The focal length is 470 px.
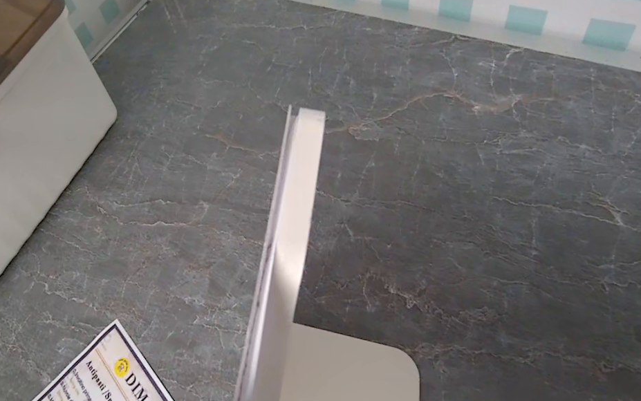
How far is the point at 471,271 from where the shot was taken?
13.73 inches

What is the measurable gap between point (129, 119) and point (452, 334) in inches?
13.87

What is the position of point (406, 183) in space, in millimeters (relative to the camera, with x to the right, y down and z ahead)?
(60, -13, 389)

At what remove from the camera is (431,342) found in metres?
0.326

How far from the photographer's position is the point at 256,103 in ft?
1.486

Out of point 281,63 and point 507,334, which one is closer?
point 507,334

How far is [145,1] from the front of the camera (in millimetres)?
608

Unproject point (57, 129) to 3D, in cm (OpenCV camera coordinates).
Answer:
(-24.1, -6.2, 38.2)

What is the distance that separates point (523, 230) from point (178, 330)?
0.250 meters

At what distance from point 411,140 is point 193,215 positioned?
19.0 cm

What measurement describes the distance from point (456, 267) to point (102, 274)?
273 mm

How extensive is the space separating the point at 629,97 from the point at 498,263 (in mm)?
163

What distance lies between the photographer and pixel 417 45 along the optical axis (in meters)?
0.467

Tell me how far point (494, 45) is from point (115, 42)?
0.414m

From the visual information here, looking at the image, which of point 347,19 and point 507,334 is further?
point 347,19

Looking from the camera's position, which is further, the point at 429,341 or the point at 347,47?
the point at 347,47

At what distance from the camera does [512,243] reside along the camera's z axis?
35.7cm

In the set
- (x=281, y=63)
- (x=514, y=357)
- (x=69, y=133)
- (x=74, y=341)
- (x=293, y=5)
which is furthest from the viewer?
(x=293, y=5)

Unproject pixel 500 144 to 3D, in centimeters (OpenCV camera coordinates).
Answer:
(12.8, -4.1, 40.0)

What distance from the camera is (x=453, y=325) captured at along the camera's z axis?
1.085 ft

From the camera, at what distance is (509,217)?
367 mm

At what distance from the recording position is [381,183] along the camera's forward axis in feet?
1.282

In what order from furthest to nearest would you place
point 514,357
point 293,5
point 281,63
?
point 293,5, point 281,63, point 514,357
